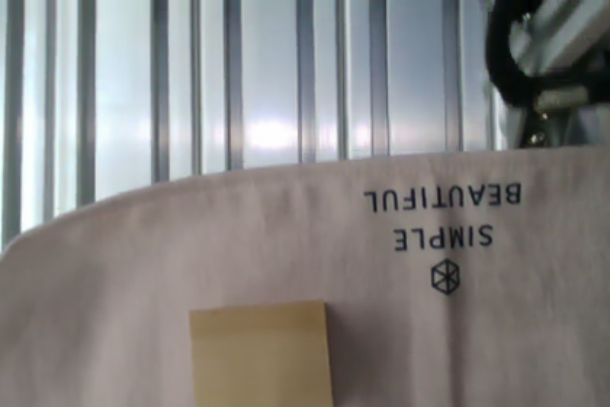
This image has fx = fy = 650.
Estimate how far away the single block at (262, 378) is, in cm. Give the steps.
Physical size ≈ 5.9 cm
Edges: (194, 384), (330, 373)
Size in pixels = √((330 - 194)² + (384 - 373)²) = 136 px
Depth = focal length × physical size / size in pixels = 650 × 5.9 / 136 = 28.2 cm
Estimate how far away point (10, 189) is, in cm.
35.1
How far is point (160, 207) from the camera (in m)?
0.332
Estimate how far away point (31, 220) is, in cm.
35.0
